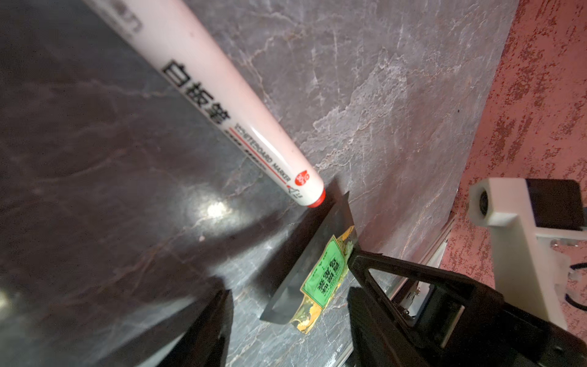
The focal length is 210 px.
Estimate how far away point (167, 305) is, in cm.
8.1
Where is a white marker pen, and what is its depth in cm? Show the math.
Location: (228, 105)
Edges: (196, 107), (234, 67)
Apparent span = √((234 - 196)² + (107 - 67)²) = 55 px
Actual span ≈ 1.5 cm
Distance = focal length · actual span / apparent span = 210 · 1.5 / 55 = 5.7 cm
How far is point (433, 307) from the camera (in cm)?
14.1
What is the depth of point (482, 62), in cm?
26.4
